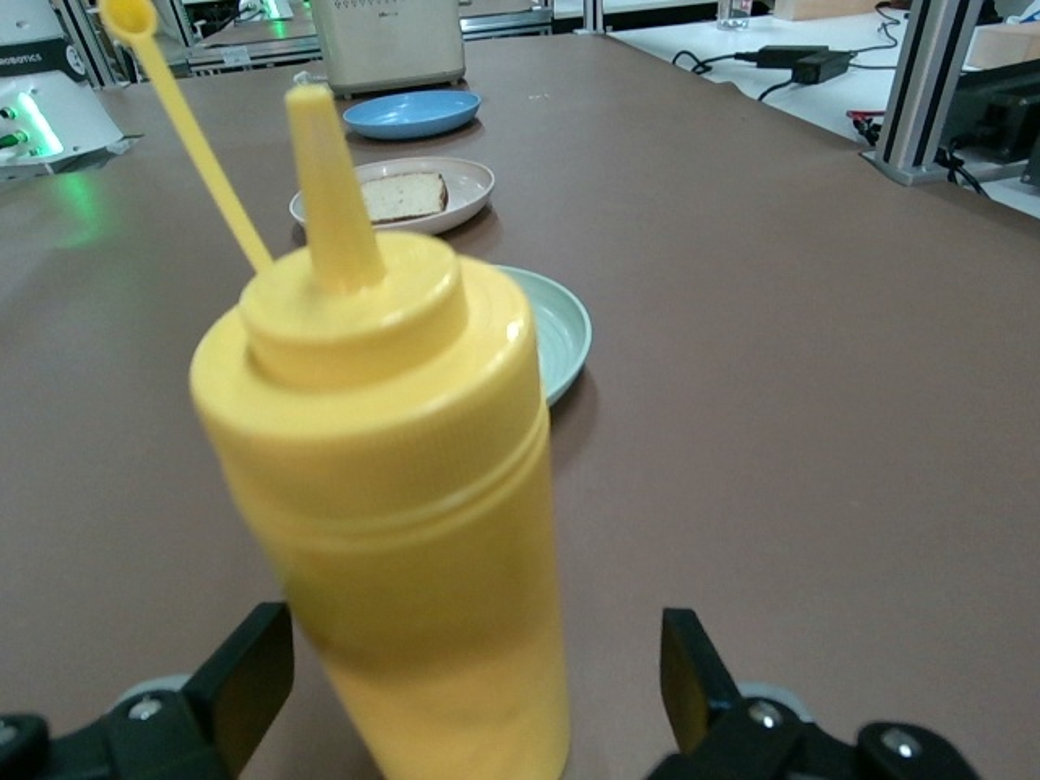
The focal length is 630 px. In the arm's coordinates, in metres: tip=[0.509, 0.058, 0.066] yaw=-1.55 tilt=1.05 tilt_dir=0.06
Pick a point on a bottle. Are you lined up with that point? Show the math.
Bottle: pixel (366, 389)
Spot straight below the gripper: (482, 621)
Gap right in the image ≈ -0.005 m
Gap up in the image ≈ -0.021 m (measured parallel to the ground, though from here the point appears above the landing spot)
Image right, in the arm's axes = (cos(yaw), sin(yaw)) = (cos(-1.55), sin(-1.55)) = (0.021, -1.000)
Image up, in the arm's axes = (-sin(yaw), cos(yaw)) = (1.000, 0.021)
Move = gap right × image right + gap up × image up = -0.005 × (0.021, -1.000) + (-0.021) × (1.000, 0.021) = (-0.021, 0.005) m
New position = tip + move = (0.509, 0.058) + (-0.021, 0.005) = (0.488, 0.063) m
Distance to move = √((-0.021)² + 0.005²) = 0.022 m
Lined up (within 0.02 m)? 0.022 ≥ 0.02, so no
